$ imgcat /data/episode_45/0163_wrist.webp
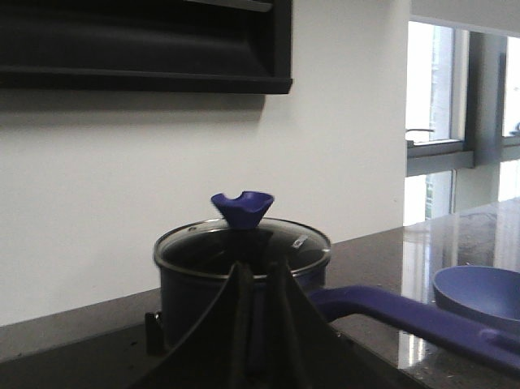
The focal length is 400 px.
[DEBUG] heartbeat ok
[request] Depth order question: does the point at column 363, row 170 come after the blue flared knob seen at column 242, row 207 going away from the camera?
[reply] Yes
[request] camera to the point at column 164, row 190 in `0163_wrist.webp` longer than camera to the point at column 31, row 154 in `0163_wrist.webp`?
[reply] Yes
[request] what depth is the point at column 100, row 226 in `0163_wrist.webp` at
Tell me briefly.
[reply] 566 mm, roughly.
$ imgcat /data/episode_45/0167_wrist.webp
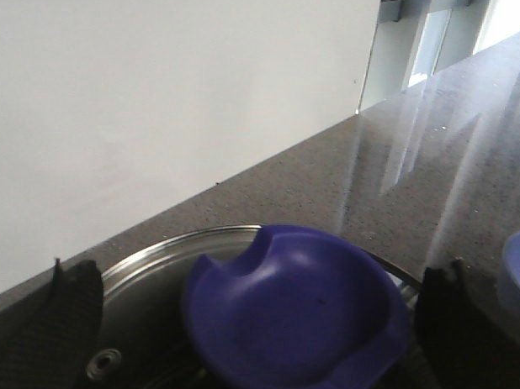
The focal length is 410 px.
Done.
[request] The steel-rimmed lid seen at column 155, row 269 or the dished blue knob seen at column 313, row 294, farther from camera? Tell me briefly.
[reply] the steel-rimmed lid
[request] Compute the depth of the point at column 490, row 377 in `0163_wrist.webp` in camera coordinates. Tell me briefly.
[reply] About 417 mm from the camera.
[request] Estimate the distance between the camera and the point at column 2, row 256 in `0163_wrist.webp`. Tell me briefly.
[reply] Looks like 507 mm.
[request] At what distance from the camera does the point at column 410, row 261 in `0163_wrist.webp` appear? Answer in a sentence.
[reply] The camera is 719 mm from the point at column 410, row 261 in `0163_wrist.webp`.
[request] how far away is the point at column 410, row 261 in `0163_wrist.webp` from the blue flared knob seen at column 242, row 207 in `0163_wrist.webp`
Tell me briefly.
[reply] Estimated: 472 mm.
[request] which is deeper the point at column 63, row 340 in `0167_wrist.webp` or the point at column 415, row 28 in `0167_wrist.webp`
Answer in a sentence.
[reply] The more distant is the point at column 415, row 28 in `0167_wrist.webp`.
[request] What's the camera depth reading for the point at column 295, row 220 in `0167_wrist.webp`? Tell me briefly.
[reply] Approximately 459 mm.
